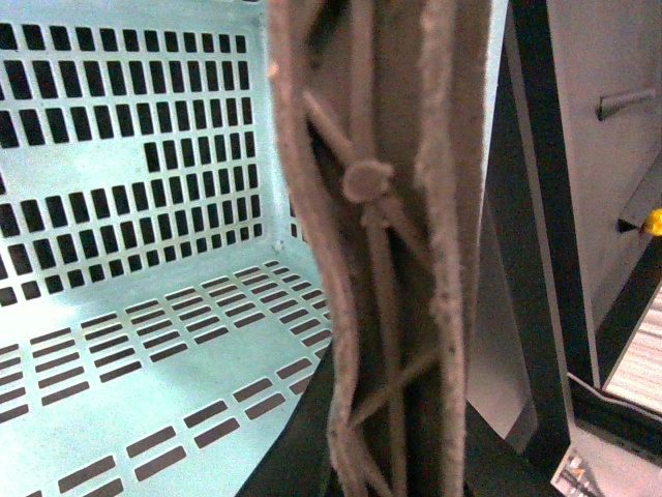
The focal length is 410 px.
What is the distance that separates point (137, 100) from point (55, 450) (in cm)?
22.2

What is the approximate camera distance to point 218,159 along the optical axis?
33.3cm

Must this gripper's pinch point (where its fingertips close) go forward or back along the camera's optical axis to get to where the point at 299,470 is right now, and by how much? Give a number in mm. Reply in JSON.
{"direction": "back", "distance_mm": 39}

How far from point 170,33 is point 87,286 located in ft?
0.616

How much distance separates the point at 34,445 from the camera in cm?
21.6

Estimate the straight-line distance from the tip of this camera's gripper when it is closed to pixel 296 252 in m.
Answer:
0.280

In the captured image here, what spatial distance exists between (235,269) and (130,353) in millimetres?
114

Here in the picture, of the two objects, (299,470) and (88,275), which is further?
(88,275)

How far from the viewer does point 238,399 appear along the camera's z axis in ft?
0.805

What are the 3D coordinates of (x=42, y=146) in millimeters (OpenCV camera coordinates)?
(-182, -68, 258)

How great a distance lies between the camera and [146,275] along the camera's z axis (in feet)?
1.040

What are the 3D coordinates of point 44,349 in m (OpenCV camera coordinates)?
(-0.193, 0.064, 0.276)

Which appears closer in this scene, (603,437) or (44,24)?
(44,24)

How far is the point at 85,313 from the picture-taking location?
296mm

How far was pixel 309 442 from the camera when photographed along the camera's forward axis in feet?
0.225

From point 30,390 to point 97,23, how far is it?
232 mm

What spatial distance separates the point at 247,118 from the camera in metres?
0.339

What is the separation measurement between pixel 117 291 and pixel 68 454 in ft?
0.402

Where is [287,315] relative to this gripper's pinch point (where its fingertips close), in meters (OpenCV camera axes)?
(-0.041, 0.024, 0.207)

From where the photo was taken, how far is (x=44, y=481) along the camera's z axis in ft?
0.659

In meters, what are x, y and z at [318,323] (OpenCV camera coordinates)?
(-0.009, 0.050, 0.299)

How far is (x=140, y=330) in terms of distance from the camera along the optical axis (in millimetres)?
295

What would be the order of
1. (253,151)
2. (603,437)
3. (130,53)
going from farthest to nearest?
(603,437)
(253,151)
(130,53)

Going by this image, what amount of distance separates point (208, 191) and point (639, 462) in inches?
37.53

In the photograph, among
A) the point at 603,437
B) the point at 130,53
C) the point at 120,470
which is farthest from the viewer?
the point at 603,437

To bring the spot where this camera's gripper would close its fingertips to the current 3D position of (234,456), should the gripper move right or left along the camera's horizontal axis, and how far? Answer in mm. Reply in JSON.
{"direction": "left", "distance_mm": 59}

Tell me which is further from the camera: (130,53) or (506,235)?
(506,235)
